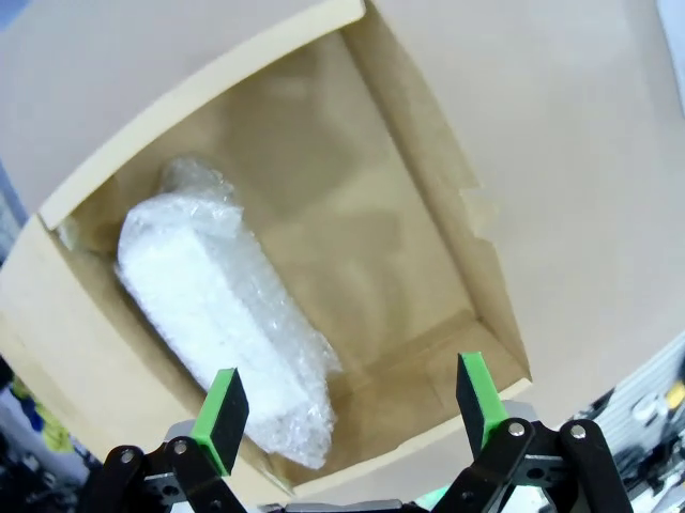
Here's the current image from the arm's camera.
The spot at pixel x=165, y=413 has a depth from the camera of 203 millimetres.
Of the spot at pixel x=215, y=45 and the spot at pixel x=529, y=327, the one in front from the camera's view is the spot at pixel x=215, y=45.
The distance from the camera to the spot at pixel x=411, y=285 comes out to 280 millimetres.
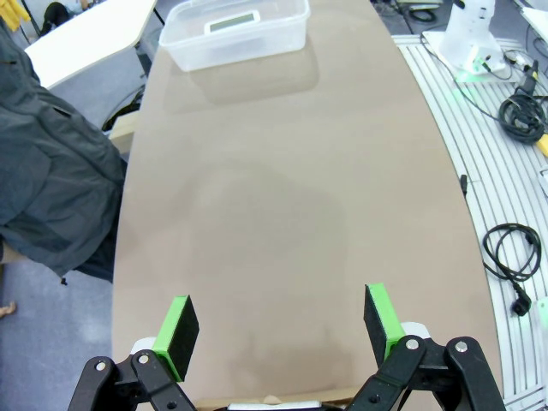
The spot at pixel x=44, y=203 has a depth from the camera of 496 millimetres.
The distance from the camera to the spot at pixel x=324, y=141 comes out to 524 millimetres.
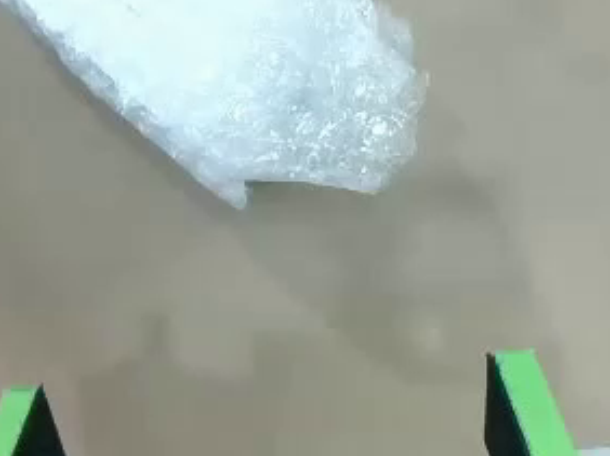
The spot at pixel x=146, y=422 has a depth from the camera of 253 millimetres.
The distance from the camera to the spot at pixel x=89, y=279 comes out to 257 millimetres.
